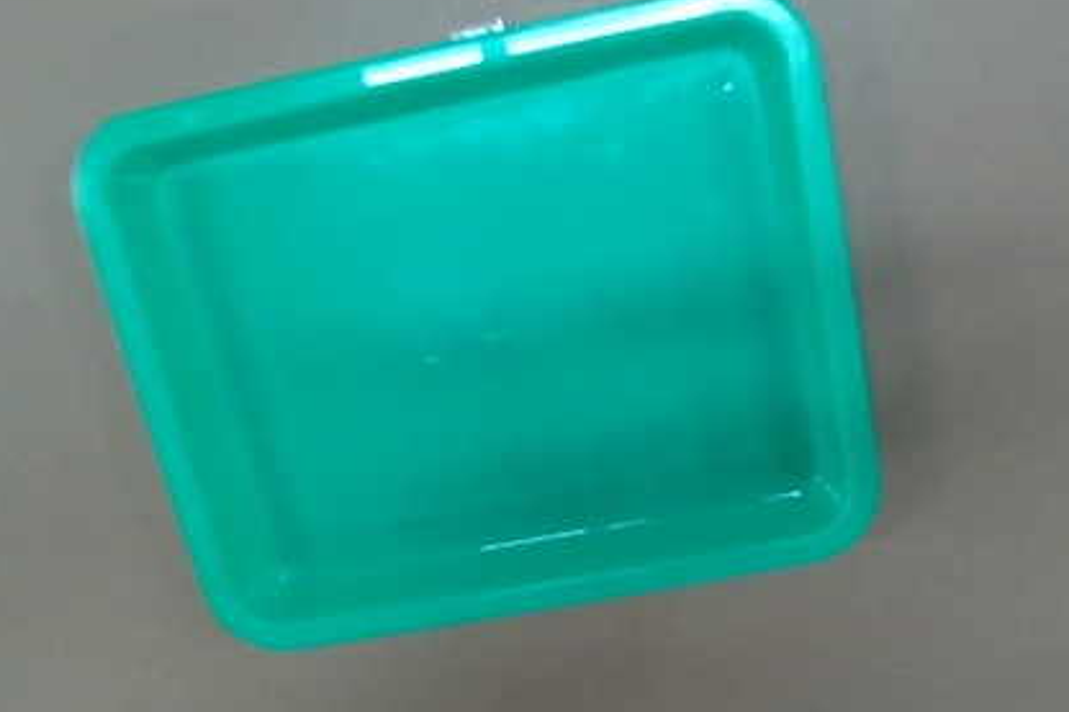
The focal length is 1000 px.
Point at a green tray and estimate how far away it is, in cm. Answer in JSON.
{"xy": [486, 317], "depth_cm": 48.4}
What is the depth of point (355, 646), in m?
0.536
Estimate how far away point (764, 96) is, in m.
0.454
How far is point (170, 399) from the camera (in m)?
0.459
